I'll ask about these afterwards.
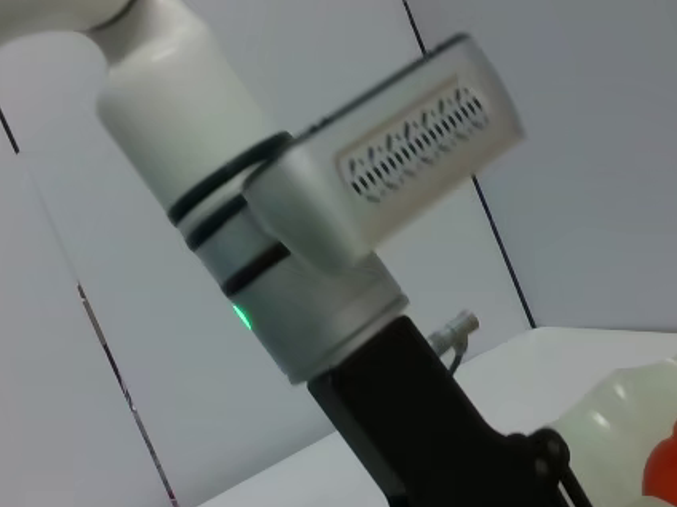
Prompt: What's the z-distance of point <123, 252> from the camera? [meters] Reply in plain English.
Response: I'd say 0.915 m.

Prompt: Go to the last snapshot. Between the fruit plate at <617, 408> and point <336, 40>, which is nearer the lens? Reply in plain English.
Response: The closer one is the fruit plate at <617, 408>.

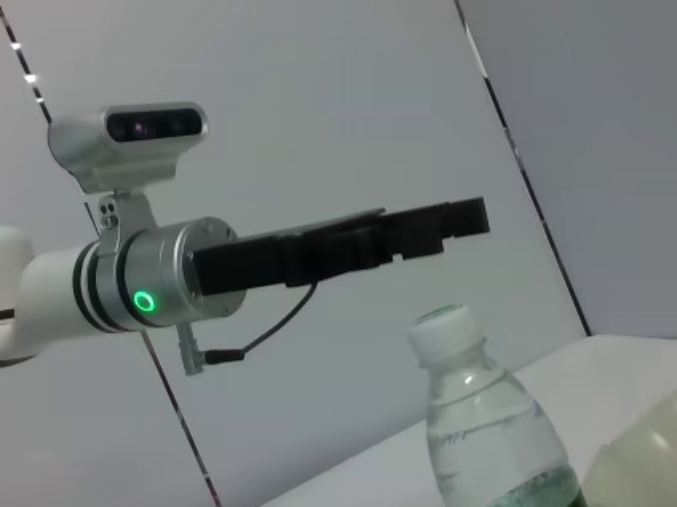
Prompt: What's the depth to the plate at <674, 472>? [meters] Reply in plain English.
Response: Roughly 0.535 m.

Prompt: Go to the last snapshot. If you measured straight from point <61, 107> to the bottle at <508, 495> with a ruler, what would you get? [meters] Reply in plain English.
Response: It comes to 0.607 m.

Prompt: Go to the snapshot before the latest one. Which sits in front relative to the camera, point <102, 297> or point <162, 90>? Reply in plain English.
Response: Point <162, 90> is closer to the camera.

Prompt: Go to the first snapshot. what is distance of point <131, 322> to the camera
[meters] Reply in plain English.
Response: 0.918 m.

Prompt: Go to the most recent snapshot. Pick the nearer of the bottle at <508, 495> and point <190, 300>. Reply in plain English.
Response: That's the bottle at <508, 495>.

